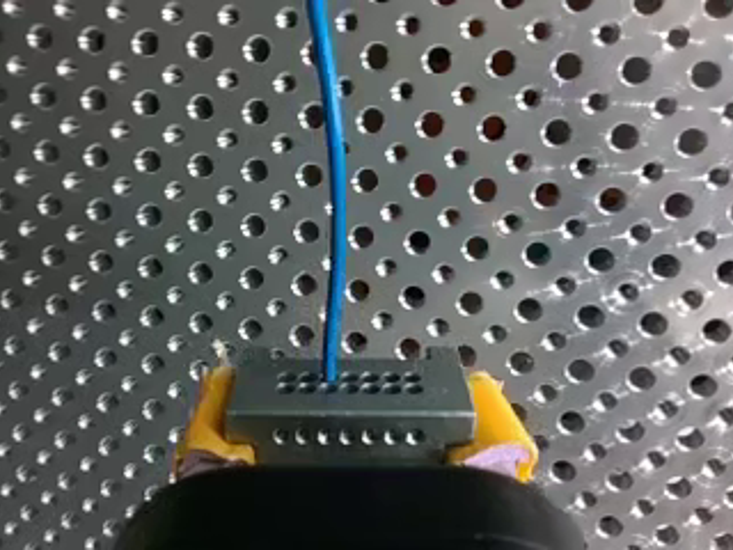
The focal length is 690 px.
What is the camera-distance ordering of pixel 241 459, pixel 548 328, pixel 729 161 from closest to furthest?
pixel 241 459
pixel 729 161
pixel 548 328

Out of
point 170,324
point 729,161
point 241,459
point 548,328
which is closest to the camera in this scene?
point 241,459

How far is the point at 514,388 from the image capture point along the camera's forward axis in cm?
25.1

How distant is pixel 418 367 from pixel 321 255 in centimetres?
12.2

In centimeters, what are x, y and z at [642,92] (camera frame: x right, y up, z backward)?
(8.5, 5.6, -21.9)

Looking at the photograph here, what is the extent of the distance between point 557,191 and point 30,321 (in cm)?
20.9

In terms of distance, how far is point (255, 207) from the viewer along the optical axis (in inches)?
9.74

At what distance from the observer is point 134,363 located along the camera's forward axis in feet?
0.895

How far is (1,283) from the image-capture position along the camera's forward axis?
272 millimetres

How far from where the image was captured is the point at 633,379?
0.809ft

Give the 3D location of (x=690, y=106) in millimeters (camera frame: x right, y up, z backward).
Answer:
(99, 52, -218)

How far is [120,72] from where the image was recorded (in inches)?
9.65

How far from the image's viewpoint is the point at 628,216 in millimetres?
229

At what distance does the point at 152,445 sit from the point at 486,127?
0.183 metres

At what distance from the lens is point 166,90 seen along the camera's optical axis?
0.241 metres

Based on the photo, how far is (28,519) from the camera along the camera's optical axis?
0.303 metres

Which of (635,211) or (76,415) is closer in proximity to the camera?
(635,211)

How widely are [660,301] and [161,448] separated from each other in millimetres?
202

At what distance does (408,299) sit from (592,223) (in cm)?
6.8

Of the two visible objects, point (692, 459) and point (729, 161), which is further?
point (692, 459)

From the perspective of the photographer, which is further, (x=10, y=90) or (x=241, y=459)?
(x=10, y=90)

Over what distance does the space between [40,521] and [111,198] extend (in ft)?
0.509

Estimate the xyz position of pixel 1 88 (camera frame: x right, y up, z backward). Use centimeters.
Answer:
(-13.5, 6.9, -25.4)
